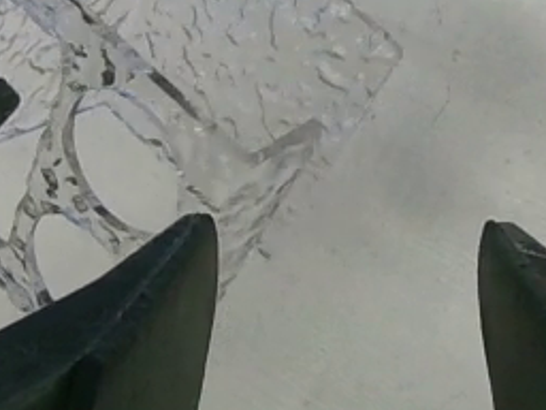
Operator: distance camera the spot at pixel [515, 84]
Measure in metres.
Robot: 0.370
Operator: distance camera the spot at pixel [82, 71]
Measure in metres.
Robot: 0.195
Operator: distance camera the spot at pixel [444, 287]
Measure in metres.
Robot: 0.409
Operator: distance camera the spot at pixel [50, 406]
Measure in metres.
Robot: 0.074
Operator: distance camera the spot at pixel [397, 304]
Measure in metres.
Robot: 0.426
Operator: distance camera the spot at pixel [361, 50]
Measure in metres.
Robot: 0.235
